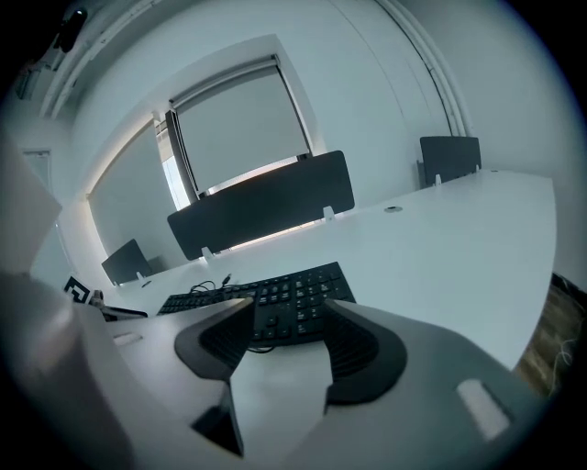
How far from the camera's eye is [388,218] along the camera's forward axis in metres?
0.374

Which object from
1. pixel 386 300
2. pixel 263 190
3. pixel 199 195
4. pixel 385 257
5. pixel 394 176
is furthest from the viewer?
pixel 199 195

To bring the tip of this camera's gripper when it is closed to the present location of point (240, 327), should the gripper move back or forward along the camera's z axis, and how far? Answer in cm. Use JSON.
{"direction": "back", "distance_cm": 2.4}

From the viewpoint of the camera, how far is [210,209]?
48.9cm

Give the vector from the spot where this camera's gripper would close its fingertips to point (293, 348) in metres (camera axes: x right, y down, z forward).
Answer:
(0.007, 0.089, 0.033)

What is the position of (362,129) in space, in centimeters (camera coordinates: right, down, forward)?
(30.9, -45.1, 49.3)

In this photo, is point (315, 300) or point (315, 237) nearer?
point (315, 300)

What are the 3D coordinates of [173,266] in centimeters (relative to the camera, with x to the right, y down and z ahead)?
(-81.8, 24.0, 76.6)

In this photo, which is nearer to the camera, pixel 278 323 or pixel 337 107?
pixel 278 323

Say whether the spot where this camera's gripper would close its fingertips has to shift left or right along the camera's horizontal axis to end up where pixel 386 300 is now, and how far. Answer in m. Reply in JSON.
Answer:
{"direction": "right", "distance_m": 0.134}

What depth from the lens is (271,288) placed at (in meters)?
0.229

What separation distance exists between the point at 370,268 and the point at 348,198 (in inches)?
13.75

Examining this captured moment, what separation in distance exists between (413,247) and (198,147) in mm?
1010

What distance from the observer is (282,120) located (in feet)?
2.046

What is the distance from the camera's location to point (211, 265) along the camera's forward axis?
1.555ft

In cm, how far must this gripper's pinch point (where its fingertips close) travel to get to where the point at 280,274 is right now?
19.7

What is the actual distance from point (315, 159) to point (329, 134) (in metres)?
0.167

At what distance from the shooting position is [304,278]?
22.8 cm

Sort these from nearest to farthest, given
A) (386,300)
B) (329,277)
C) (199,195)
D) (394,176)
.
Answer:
(386,300), (329,277), (394,176), (199,195)

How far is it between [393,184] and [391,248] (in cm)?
51.3

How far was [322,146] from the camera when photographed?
539mm

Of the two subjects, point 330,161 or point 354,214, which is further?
point 354,214

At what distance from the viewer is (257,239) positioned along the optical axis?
54.1 cm

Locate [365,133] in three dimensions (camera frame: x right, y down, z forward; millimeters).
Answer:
(323, -437, 499)

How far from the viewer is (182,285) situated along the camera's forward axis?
1.272 feet

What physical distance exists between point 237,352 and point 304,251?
11.59 inches

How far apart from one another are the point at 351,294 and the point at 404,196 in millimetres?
579
